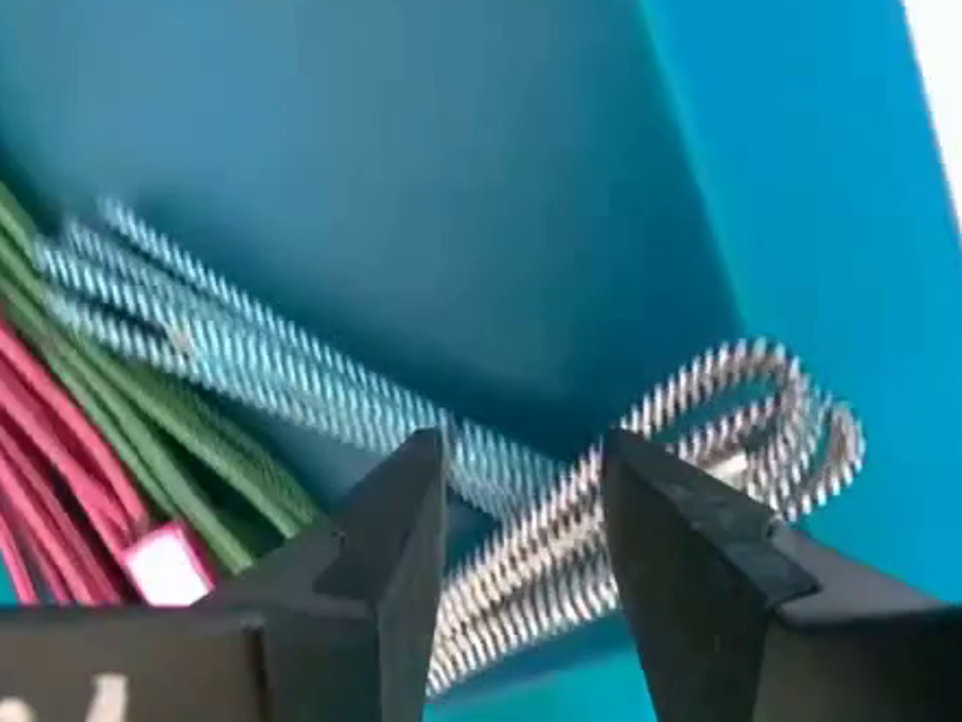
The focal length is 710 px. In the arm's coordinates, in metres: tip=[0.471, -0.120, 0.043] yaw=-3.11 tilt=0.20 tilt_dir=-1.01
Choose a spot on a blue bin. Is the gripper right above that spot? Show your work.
Blue bin: pixel (548, 153)
Spot straight below the gripper: (532, 386)
Error right in the image ≈ 0.002 m
Error up in the image ≈ 0.047 m
Image right, in the arm's axes = (cos(yaw), sin(yaw)) = (cos(-3.11), sin(-3.11)) = (-1.000, -0.032)
Image up, in the arm's axes = (-sin(yaw), cos(yaw)) = (0.032, -1.000)
Move = error right × image right + error up × image up = 0.002 × (-1.000, -0.032) + 0.047 × (0.032, -1.000) = (0.000, -0.047) m
Goal = tip + move = (0.471, -0.120) + (0.000, -0.047) = (0.471, -0.167) m
Length of the move = √(0.000² + (-0.047)²) = 0.047 m
Lined up (within 0.02 m)? 0.047 ≥ 0.02, so no
